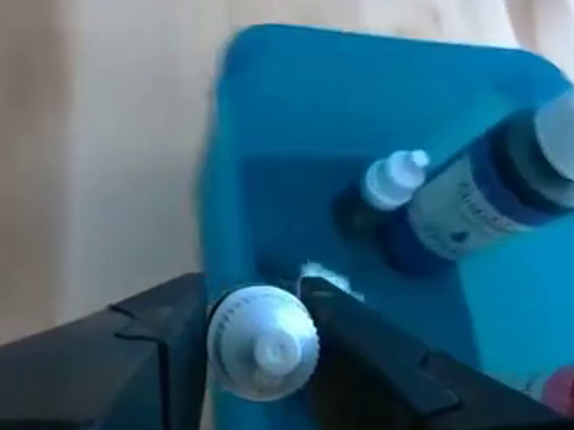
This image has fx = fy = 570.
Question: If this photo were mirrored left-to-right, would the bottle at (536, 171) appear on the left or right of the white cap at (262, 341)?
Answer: left

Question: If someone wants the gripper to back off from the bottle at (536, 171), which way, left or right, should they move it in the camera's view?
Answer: left

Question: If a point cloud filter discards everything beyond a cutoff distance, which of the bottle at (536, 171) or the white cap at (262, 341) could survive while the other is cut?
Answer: the white cap

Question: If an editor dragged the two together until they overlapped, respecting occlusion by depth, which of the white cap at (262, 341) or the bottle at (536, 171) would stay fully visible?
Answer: the white cap

